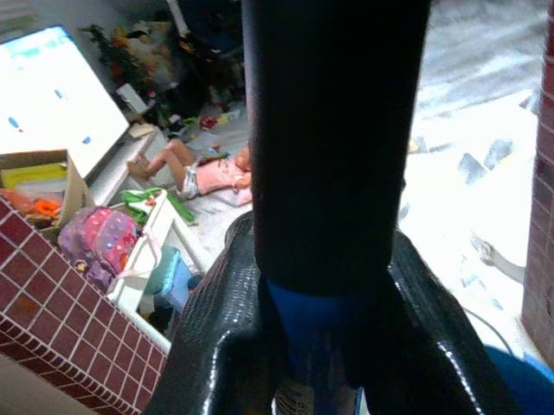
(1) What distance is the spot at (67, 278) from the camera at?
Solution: 69.5 centimeters
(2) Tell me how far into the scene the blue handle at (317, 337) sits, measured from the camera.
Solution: 6.3 centimeters
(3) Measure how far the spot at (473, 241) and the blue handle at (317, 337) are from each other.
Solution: 109.3 centimeters
